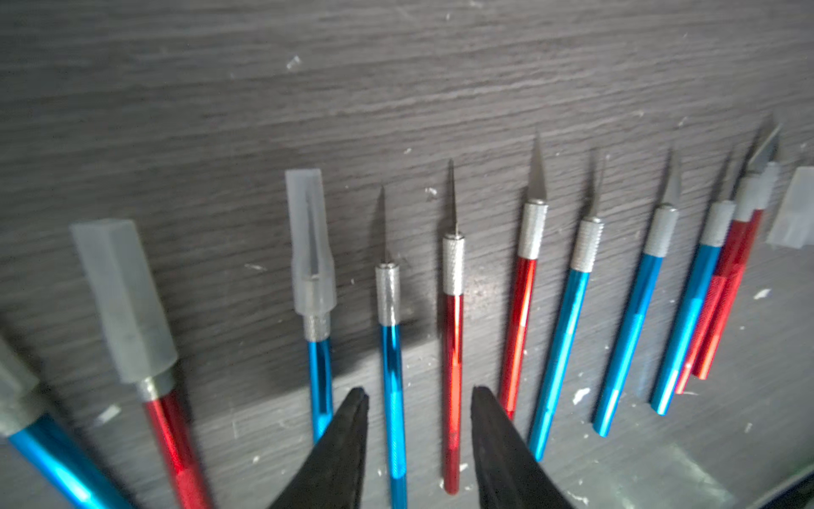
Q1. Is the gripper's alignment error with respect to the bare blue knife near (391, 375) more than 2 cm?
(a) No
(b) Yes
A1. (a) No

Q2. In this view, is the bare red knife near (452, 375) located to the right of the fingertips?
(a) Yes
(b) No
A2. (a) Yes

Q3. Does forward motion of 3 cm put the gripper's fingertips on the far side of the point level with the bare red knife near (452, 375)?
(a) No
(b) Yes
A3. (b) Yes

